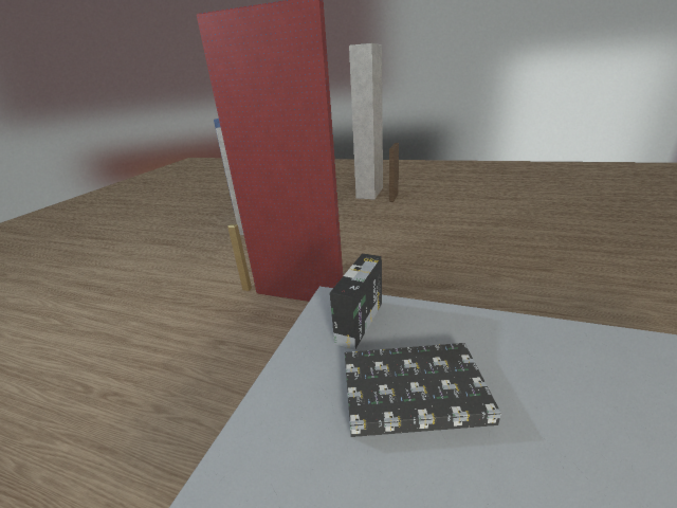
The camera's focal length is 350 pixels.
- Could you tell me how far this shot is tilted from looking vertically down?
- 62°
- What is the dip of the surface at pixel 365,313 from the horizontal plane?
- 90°
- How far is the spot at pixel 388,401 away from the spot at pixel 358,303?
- 18.6 cm
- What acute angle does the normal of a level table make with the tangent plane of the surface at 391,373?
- 90°
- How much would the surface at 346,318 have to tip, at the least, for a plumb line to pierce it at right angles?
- 90°
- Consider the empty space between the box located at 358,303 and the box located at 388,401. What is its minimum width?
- 3.3 cm
